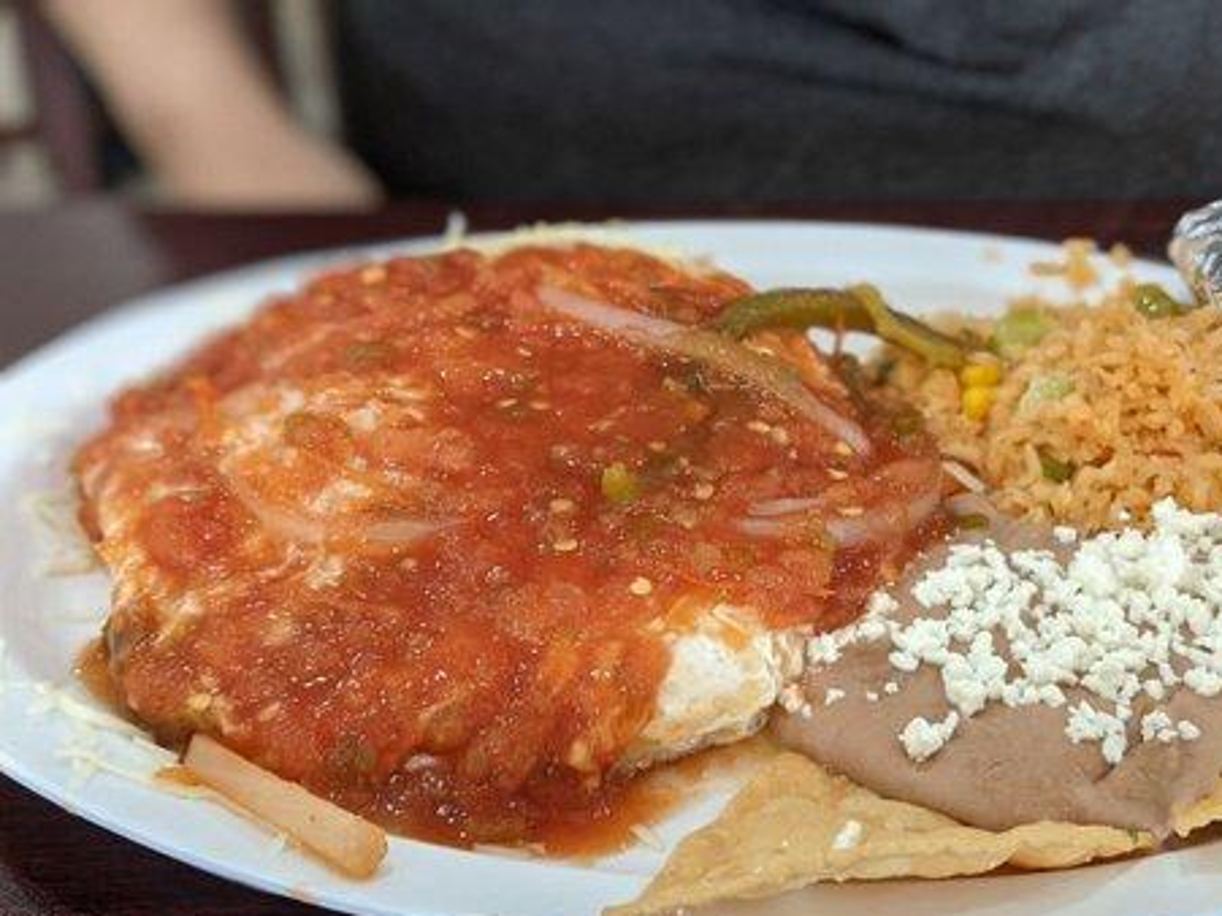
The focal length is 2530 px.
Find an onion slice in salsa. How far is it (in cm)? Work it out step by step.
Location: (708, 356)
Opposite edges: (543, 285), (871, 443)
Span in pixels = √((871 − 543)² + (443 − 285)²) = 364 px
Real span ≈ 7.2 cm
Distance from the camera = focal length × real span ÷ span in pixels = 2530 × 7.2 ÷ 364 = 50.0 cm
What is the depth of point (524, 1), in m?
0.66
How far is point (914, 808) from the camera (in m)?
0.42
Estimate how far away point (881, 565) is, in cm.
46.4
